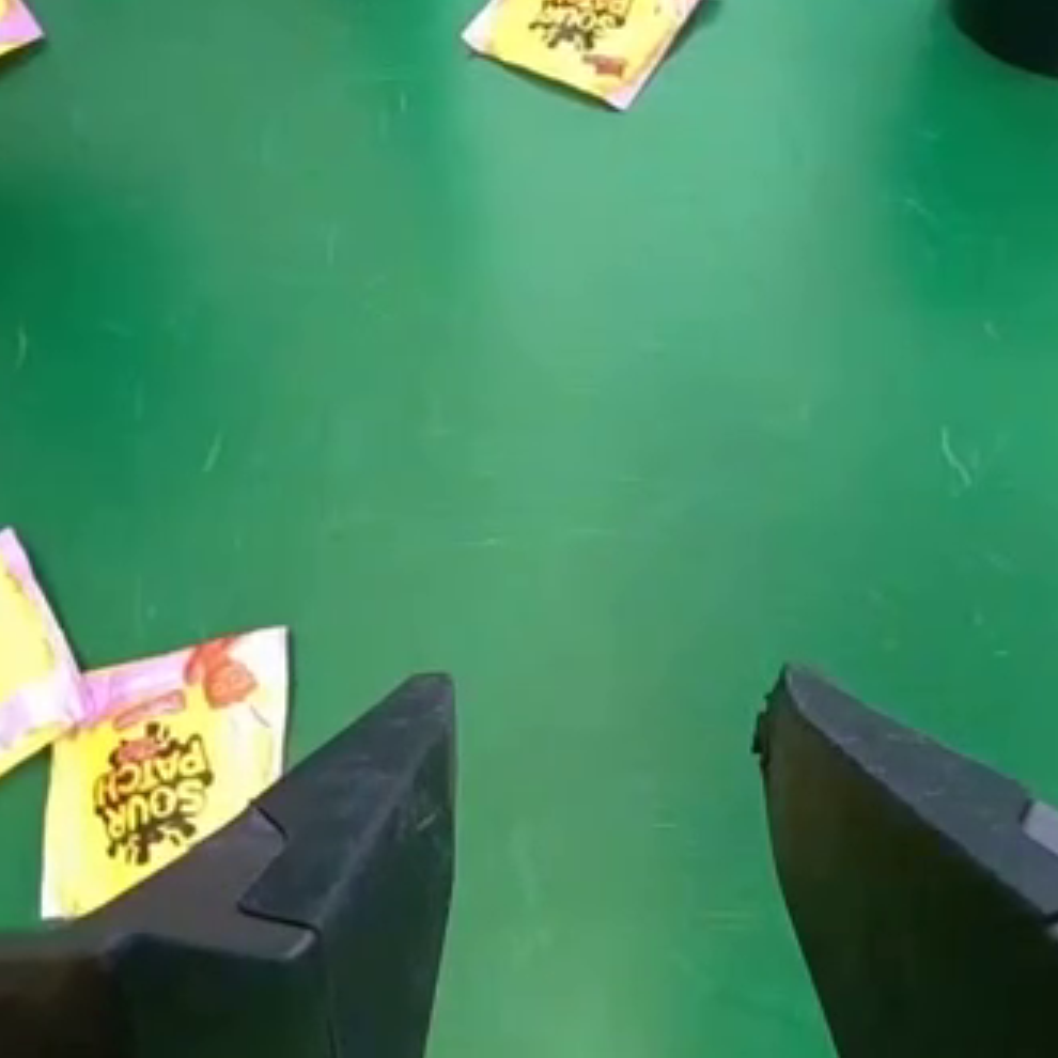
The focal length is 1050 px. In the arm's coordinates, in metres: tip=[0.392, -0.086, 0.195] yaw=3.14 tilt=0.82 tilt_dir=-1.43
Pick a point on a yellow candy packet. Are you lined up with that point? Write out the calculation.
Yellow candy packet: at (171, 758)
Going straight down, the gripper lands at: (674, 918)
Offset right in the picture ≈ -0.150 m
Offset up in the picture ≈ 0.048 m
Picture right, in the arm's axes = (cos(yaw), sin(yaw)) = (cos(3.14), sin(3.14)) = (-1.000, 0.002)
Picture up, in the arm's axes = (-sin(yaw), cos(yaw)) = (-0.002, -1.000)
Move = offset right * picture right + offset up * picture up = -0.150 * (-1.000, 0.002) + 0.048 * (-0.002, -1.000) = (0.150, -0.048) m
New position = tip + move = (0.392, -0.086) + (0.150, -0.048) = (0.542, -0.134) m
Distance to move = sqrt(0.150^2 + (-0.048)^2) = 0.157 m
Lined up (within 0.02 m)? 0.157 >= 0.02, so no
